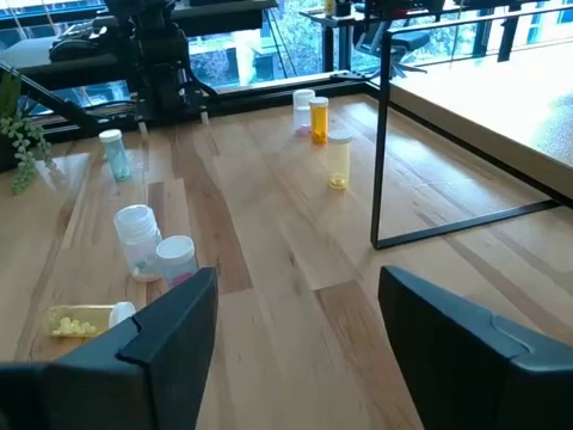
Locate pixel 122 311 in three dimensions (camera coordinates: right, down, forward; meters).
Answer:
(-0.120, 0.070, 0.275)

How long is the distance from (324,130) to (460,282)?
0.308m

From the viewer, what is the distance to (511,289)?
0.996ft

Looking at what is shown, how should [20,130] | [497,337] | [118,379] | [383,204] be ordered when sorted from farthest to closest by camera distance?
[20,130], [383,204], [497,337], [118,379]

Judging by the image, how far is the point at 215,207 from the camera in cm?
43.0

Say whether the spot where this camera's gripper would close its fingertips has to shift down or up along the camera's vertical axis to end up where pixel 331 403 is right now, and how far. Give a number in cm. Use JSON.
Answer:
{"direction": "down", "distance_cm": 9.4}

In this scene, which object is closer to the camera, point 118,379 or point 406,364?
point 118,379

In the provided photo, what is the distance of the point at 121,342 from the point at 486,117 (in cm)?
55.8

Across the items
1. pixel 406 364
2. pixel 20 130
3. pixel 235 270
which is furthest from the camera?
pixel 20 130

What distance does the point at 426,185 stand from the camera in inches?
17.38

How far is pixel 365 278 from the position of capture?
32.2 cm

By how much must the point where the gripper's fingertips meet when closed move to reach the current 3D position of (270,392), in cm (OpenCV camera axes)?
(-1.5, 9.2, 13.0)

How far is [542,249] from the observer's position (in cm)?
34.1

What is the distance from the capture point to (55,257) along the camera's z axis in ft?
1.203

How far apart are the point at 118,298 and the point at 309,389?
17.7 cm

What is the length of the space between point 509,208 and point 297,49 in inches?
124.85

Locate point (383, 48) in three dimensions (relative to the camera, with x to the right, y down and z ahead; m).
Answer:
(0.065, -0.112, 0.264)

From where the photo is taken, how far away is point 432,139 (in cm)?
54.8

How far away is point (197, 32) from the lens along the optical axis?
3.171ft

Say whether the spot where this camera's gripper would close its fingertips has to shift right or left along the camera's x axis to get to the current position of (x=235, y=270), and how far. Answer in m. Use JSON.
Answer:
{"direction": "left", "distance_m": 0.050}

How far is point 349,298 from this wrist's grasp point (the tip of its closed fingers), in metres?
0.205

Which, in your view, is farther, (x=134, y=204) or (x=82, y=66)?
(x=82, y=66)

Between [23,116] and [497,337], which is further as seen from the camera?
[23,116]

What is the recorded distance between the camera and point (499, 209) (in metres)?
0.395

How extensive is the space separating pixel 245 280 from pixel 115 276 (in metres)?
0.119

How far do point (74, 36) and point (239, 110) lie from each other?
620mm

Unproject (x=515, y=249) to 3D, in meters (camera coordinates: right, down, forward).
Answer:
(0.197, 0.029, 0.343)
